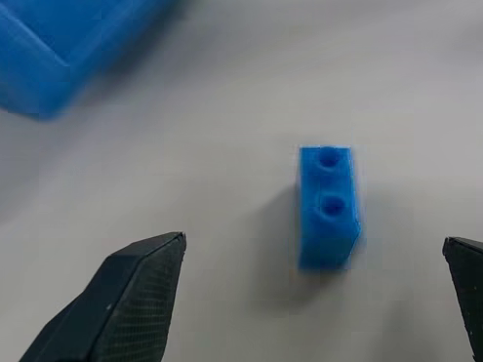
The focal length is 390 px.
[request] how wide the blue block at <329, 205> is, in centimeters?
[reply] about 1.5 cm
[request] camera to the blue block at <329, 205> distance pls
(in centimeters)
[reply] about 10.3 cm
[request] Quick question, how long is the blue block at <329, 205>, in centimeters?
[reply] about 3.6 cm
